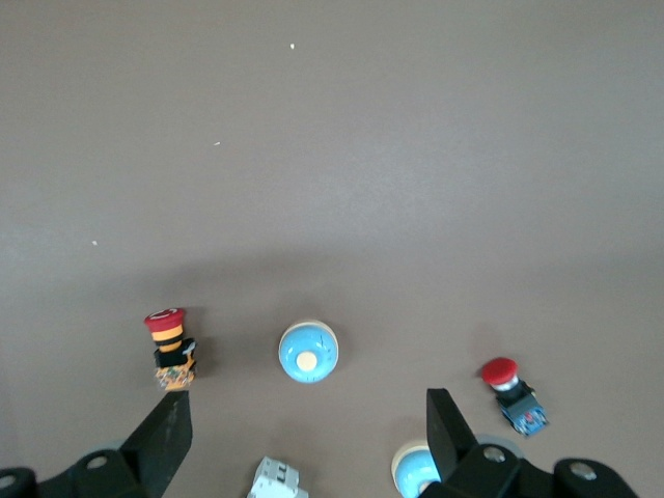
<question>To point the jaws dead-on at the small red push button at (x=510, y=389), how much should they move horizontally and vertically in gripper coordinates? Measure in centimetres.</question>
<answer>right by 19.7; down by 11.4</answer>
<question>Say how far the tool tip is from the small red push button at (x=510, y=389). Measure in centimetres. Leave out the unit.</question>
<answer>33.0</answer>
